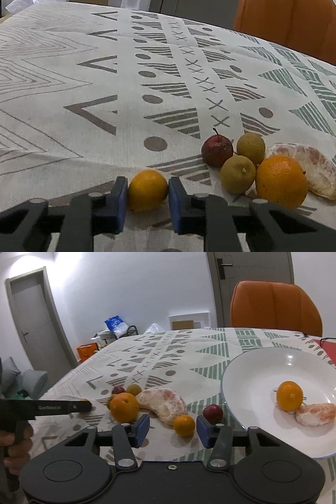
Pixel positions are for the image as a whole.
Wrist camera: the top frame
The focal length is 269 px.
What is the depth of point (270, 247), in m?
0.065
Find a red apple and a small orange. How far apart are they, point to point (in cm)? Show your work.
Red apple: pixel (217, 149), depth ≈ 19.9 cm
Small orange: pixel (148, 189), depth ≈ 13.8 cm
Gap in the image plane ≈ 5.4 cm
Depth gap = 19.9 - 13.8 = 6.1 cm
Distance = sqrt(gap in the image plane^2 + depth gap^2) = sqrt(5.4^2 + 6.1^2) = 8.1 cm
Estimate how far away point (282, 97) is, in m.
0.316
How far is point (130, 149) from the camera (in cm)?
20.2
